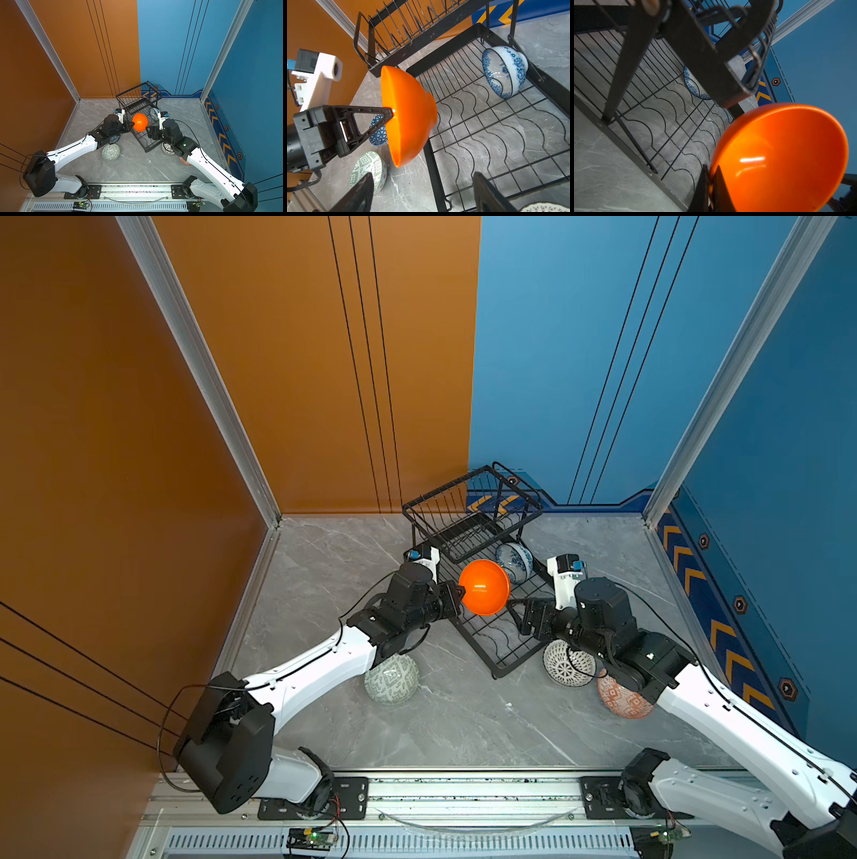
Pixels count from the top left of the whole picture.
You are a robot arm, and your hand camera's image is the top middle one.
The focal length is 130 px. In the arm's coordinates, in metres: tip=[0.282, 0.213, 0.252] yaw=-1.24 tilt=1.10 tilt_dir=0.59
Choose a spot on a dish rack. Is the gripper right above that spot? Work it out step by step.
Dish rack: pixel (568, 106)
Where the gripper would land: (472, 187)
Offset right in the picture ~ 0.198 m
Offset up in the picture ~ 0.111 m
Picture right, in the arm's axes = (cos(yaw), sin(yaw)) = (cos(-1.24), sin(-1.24)) = (0.325, -0.946)
Picture up, in the arm's axes = (-sin(yaw), cos(yaw)) = (0.946, 0.325)
Move = offset right * picture right + offset up * picture up = 0.198 * (0.325, -0.946) + 0.111 * (0.946, 0.325) = (0.169, -0.151) m
Goal = tip + move = (0.282, 0.213) + (0.169, -0.151) = (0.451, 0.062) m
Distance to move = sqrt(0.169**2 + (-0.151)**2) = 0.227 m
Lined up (within 0.02 m)? 0.227 >= 0.02, so no
